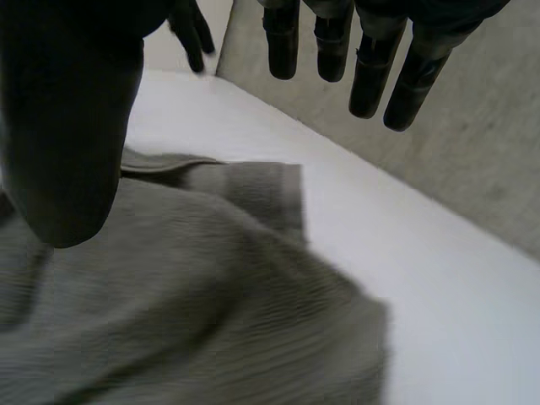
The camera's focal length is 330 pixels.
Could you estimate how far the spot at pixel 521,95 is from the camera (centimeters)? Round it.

I'd say 56 centimeters.

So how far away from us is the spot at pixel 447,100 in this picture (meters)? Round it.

Somewhere near 0.63 meters.

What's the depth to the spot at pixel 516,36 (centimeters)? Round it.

Looks like 55 centimeters.

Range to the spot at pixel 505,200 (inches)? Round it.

24 inches, roughly.

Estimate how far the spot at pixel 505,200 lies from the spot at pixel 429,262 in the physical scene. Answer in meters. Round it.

About 0.27 meters, straight-line.

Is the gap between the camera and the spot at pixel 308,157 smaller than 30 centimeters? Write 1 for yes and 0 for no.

0

